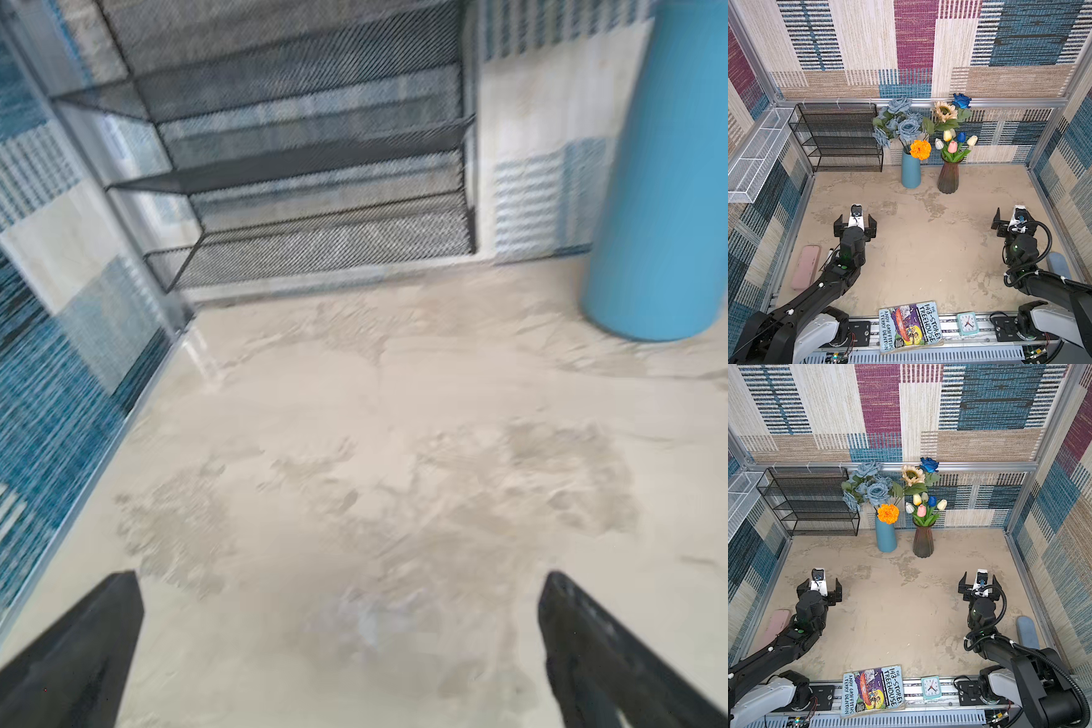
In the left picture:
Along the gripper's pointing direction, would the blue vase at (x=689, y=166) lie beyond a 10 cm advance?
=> yes
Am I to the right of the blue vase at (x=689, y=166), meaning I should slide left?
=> no
